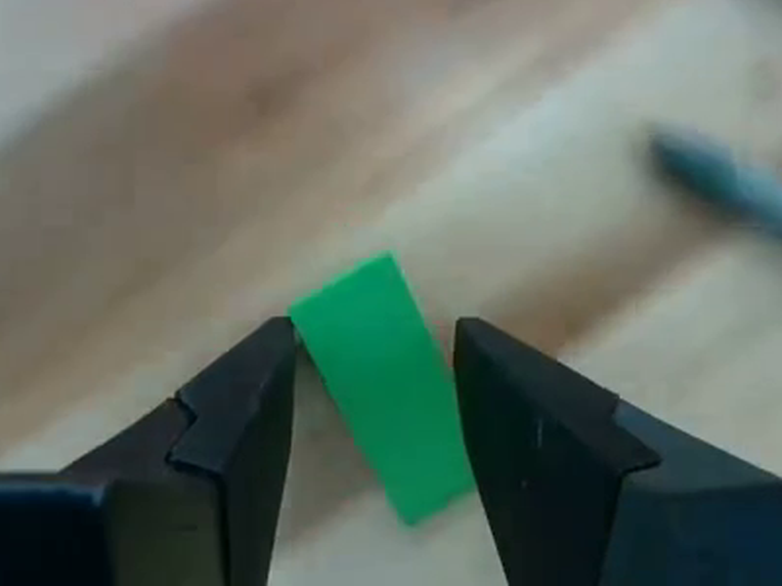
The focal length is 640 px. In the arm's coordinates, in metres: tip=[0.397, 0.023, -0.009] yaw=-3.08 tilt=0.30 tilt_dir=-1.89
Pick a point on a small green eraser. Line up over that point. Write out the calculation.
Small green eraser: pixel (380, 379)
Going straight down, the gripper lands at: (385, 350)
Gap right in the image ≈ 0.000 m
Gap up in the image ≈ -0.005 m
Image right, in the arm's axes = (cos(yaw), sin(yaw)) = (cos(-3.08), sin(-3.08)) = (-0.998, -0.062)
Image up, in the arm's axes = (-sin(yaw), cos(yaw)) = (0.062, -0.998)
Move = gap right × image right + gap up × image up = 0.000 × (-0.998, -0.062) + (-0.005) × (0.062, -0.998) = (0.000, 0.005) m
Goal = tip + move = (0.397, 0.023) + (0.000, 0.005) = (0.397, 0.028) m
Distance to move = √(0.000² + 0.005²) = 0.005 m
Lined up to begin with (within 0.02 m)? 0.005 < 0.02, so yes
